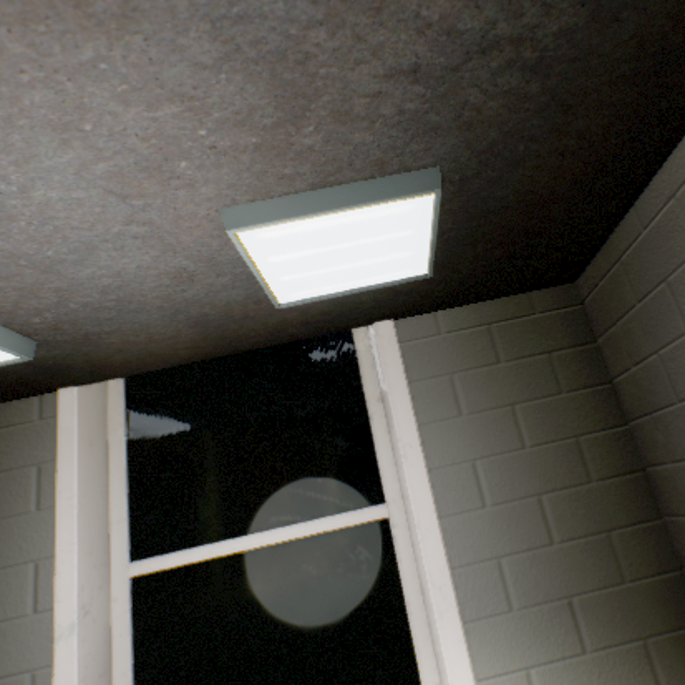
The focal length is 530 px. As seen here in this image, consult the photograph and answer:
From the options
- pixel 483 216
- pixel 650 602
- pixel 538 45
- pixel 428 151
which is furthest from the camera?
pixel 650 602

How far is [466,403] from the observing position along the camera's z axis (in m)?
2.03

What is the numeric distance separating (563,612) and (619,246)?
125 centimetres

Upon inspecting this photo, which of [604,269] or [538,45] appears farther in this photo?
[604,269]

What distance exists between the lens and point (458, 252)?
1.66 m

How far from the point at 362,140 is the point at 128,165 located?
0.46m

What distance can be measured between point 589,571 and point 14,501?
208 cm

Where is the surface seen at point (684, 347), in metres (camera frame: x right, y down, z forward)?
(1.00, 0.01, 1.45)

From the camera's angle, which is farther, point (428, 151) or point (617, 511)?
point (617, 511)

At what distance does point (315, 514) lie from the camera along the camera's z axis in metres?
2.17

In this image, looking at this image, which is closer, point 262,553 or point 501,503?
point 501,503

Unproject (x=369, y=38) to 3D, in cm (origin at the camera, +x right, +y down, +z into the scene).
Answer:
(5, -50, 83)

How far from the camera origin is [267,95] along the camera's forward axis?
3.02ft

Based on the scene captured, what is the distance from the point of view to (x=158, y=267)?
144 centimetres

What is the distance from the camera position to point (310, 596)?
209cm

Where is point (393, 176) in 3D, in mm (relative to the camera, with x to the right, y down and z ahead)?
(125, -388, 1199)

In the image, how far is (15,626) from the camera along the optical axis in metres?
2.01

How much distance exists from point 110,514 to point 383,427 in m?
1.12

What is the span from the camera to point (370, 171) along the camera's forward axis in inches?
46.3

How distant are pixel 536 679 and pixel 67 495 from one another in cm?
174

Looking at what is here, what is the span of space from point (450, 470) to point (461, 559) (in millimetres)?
300

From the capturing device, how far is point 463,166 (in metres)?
1.21

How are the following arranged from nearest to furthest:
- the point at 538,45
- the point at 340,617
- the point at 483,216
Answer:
1. the point at 538,45
2. the point at 483,216
3. the point at 340,617
